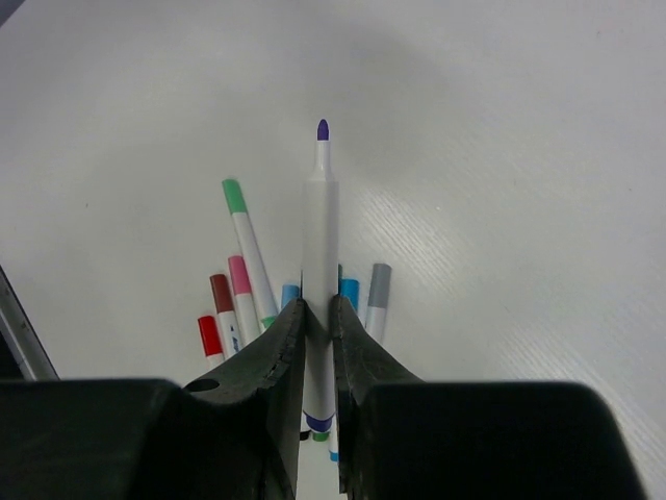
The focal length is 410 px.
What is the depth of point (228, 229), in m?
0.327
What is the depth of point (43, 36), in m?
0.422
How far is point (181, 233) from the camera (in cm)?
33.7
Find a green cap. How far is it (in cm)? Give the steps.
Position in the image: (230, 184)
Edge pixels: (228, 179), (238, 211)
Span in the image = sqrt((238 - 228)^2 + (211 - 179)^2) = 34 px
Physical span ≈ 2.8 cm
Distance from the camera = focal length * physical span / span in the image = 410 * 2.8 / 34 = 33.8 cm
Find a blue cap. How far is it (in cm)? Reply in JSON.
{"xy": [350, 286], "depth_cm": 28.9}
